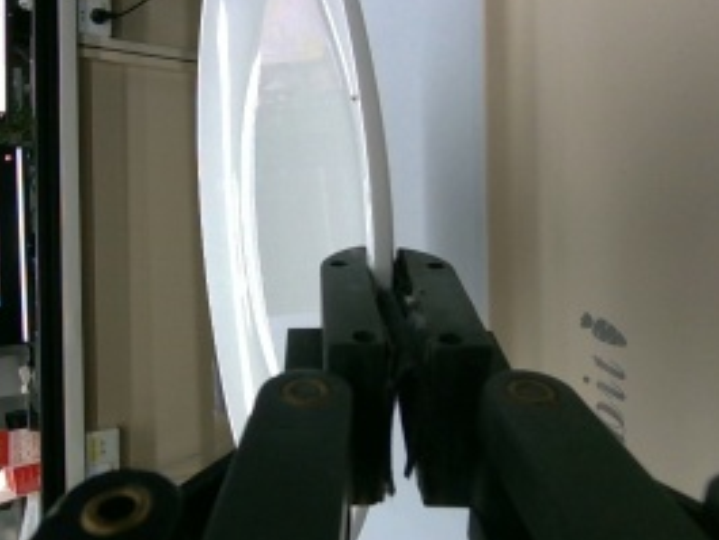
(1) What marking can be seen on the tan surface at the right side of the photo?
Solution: It has dark grey printed lettering with a small dark motif at one end.
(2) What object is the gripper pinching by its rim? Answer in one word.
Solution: Plate
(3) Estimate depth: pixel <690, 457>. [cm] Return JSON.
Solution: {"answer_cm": 20.1}
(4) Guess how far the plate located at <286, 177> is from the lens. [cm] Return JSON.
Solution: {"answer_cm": 19.3}
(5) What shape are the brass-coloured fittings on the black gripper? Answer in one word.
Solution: Round
